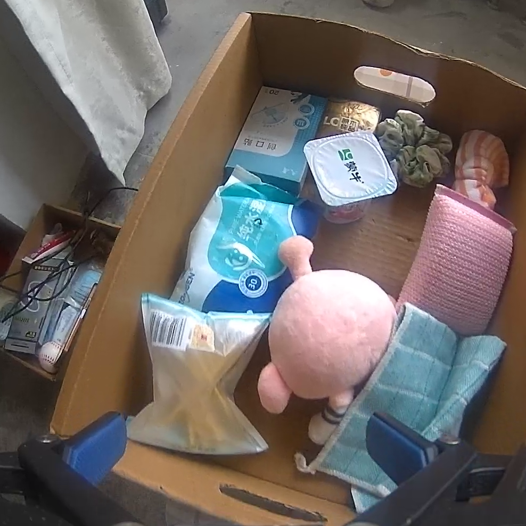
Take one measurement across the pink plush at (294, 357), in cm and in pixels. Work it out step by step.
Actual size ≈ 11.5 cm
Edge pixels: (263, 407), (349, 271)
Size in the image = sqrt((349 - 263)^2 + (407 - 271)^2) = 161 px
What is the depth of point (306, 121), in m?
0.349
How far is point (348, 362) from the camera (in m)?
0.258
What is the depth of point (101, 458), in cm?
11.3
